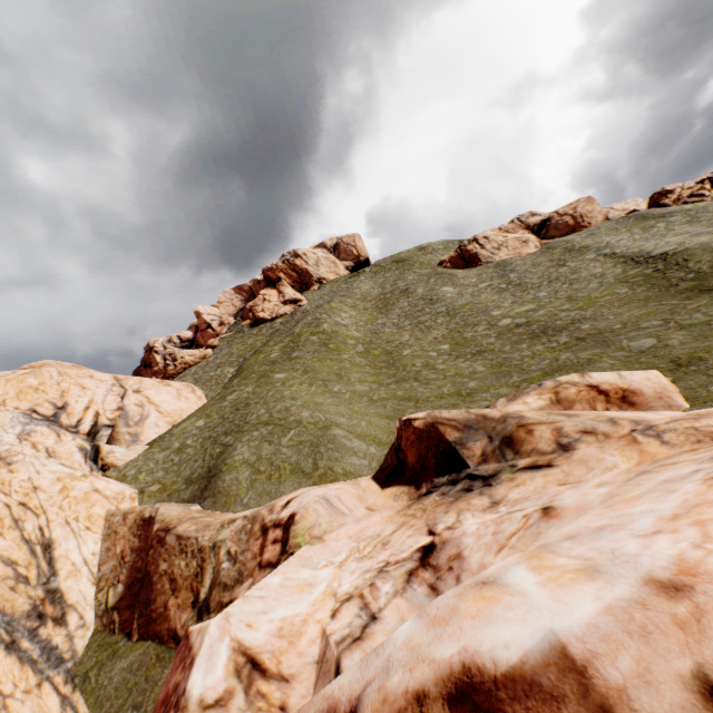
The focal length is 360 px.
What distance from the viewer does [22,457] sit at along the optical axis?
16391 mm

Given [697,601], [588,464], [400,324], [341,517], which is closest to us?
[697,601]

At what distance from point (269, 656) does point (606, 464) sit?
7.92m

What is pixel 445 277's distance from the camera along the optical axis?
181 feet

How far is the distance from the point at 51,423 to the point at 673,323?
35.2 meters

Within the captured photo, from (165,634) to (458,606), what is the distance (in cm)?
1259

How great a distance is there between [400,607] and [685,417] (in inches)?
310

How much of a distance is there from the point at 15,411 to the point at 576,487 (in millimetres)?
26875

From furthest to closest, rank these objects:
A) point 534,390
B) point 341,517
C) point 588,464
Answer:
point 534,390 → point 341,517 → point 588,464

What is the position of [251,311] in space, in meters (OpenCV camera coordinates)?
(-22.52, -9.65, 76.25)

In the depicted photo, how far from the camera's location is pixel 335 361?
32406 millimetres

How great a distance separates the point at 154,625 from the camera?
1152 cm

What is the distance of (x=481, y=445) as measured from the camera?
1202 cm

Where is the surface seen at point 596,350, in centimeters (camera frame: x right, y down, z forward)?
(1370, -35, 2034)

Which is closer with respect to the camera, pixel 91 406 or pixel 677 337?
pixel 677 337

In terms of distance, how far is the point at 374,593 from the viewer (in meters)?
7.03

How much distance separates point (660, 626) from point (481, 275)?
172 ft

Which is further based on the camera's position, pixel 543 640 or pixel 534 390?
pixel 534 390

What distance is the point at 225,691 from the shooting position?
216 inches

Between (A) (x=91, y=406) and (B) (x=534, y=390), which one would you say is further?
(A) (x=91, y=406)

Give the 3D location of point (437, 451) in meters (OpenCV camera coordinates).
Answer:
(2.92, 3.44, 12.88)

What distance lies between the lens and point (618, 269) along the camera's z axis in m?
30.6

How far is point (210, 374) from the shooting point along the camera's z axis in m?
56.8
